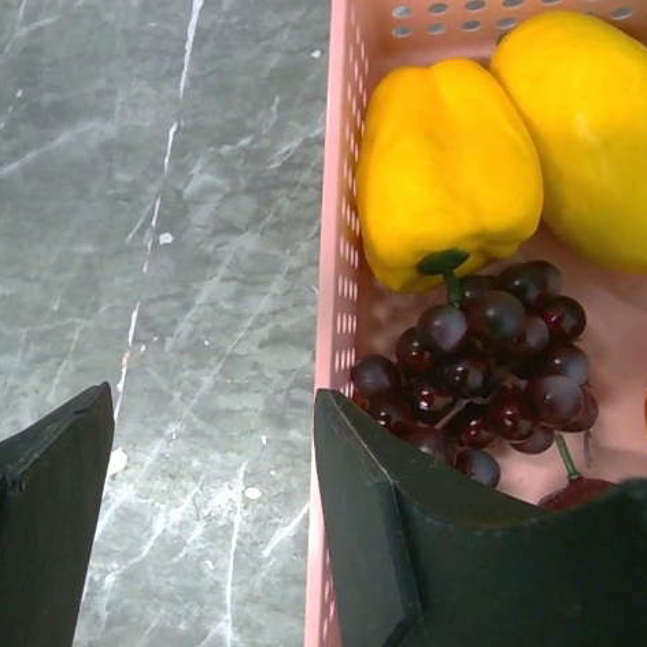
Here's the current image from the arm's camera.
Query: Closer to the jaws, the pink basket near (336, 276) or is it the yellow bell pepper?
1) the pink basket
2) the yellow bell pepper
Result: 1) the pink basket
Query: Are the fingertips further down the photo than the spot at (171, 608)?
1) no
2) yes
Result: 1) no
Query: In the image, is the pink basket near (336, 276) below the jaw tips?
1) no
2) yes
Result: 1) no
